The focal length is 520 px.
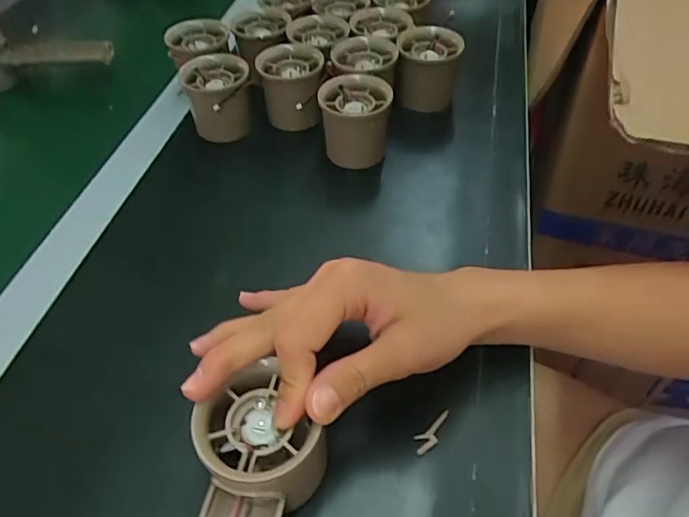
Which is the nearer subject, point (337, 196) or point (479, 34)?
point (337, 196)

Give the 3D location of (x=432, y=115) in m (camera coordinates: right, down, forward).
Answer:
(0.077, -0.126, 0.460)

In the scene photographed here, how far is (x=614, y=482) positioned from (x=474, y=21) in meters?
0.501

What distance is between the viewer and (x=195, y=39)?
1.579ft

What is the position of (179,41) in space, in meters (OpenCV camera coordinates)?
(-0.149, -0.197, 0.473)

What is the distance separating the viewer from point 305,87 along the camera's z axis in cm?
42.3

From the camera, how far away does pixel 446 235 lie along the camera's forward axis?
391 millimetres

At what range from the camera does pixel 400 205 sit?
0.404 m

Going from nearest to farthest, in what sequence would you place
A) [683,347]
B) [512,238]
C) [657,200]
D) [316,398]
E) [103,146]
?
[316,398]
[683,347]
[512,238]
[657,200]
[103,146]

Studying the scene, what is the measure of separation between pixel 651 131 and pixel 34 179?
2.159 ft

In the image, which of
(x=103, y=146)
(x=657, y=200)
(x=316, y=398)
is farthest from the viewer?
(x=103, y=146)

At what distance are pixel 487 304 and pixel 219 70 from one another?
0.308 meters

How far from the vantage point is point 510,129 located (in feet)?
1.471

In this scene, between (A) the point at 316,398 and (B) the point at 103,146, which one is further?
(B) the point at 103,146

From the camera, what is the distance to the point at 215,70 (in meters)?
0.441

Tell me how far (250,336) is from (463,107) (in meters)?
0.344

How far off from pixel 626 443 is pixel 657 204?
0.216 metres

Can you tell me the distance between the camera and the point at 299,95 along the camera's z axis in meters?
0.424

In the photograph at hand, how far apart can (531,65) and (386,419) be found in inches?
26.58

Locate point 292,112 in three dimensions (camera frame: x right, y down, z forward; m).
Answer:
(-0.043, -0.122, 0.438)

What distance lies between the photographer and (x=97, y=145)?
1.914 feet

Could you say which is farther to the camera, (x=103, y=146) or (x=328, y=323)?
(x=103, y=146)

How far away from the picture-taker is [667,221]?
489 mm
